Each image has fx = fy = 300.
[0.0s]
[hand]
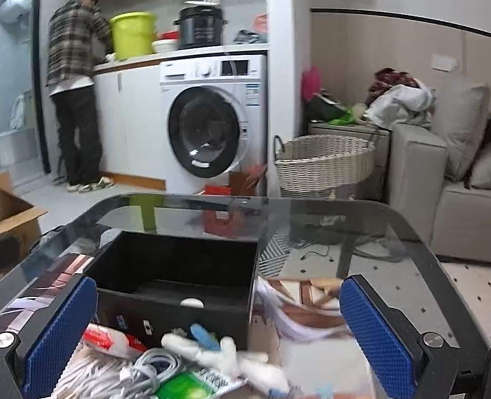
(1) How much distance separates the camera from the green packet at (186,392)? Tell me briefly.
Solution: It's about 0.19 m away.
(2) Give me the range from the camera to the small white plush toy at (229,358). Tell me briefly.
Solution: That's 0.22 m.
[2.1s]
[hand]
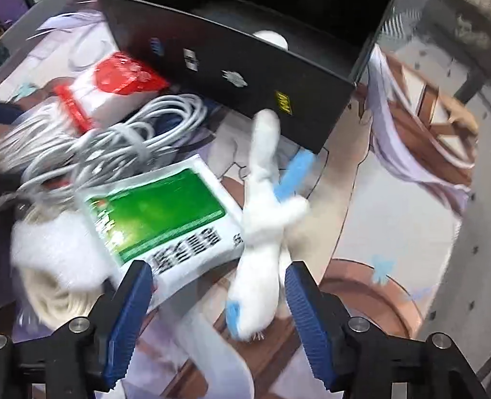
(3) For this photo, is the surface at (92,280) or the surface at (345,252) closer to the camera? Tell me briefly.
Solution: I'd say the surface at (92,280).
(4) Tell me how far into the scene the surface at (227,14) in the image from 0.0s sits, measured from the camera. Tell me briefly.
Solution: The camera is 1.74 m from the surface at (227,14) in the image from 0.0s.
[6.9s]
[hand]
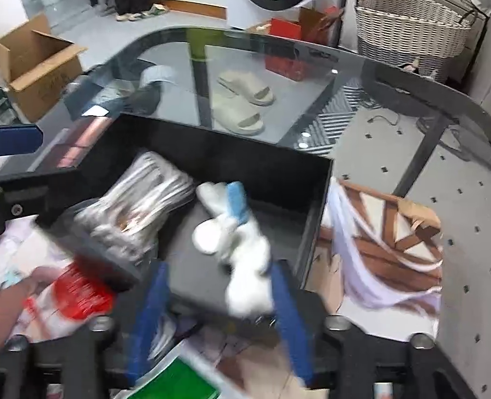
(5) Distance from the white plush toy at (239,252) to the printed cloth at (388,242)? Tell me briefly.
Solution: Somewhere around 0.13 m.
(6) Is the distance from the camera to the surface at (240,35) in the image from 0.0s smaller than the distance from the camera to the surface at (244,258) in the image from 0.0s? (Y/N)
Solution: N
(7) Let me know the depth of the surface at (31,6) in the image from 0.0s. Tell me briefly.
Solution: Approximately 1.52 m.
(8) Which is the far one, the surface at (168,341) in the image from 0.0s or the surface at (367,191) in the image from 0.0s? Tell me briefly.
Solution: The surface at (367,191) in the image from 0.0s, it's more distant.
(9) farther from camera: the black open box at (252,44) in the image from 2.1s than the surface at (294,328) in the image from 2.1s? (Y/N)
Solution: N
